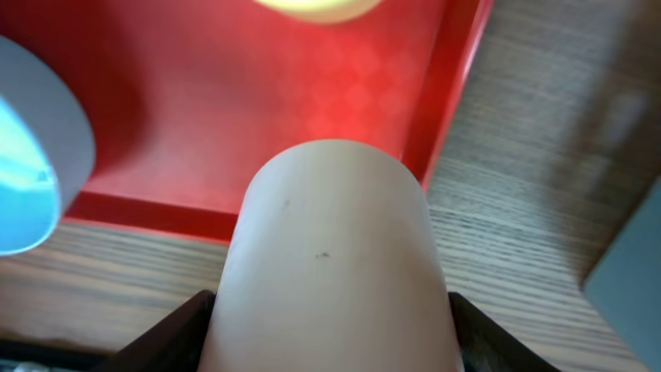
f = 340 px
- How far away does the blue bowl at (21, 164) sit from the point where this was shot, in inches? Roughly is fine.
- approx. 8 in
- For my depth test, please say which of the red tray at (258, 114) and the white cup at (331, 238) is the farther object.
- the red tray
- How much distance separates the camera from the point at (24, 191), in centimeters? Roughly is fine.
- approx. 20 cm
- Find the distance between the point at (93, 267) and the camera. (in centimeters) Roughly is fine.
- approx. 25 cm
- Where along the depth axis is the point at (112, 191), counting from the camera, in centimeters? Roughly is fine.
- approx. 21 cm
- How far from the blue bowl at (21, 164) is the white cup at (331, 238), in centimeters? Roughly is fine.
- approx. 22 cm
